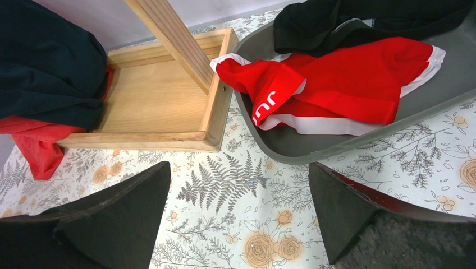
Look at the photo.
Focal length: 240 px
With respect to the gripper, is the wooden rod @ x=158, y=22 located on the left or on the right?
left

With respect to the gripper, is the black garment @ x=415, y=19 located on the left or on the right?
right

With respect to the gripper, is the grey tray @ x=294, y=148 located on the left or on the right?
right

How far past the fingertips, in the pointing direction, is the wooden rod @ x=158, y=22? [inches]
8.7

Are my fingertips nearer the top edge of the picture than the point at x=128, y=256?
yes

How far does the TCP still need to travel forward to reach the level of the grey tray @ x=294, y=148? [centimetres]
13.9

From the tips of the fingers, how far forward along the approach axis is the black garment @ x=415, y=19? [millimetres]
281

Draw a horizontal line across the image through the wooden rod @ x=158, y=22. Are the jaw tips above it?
no

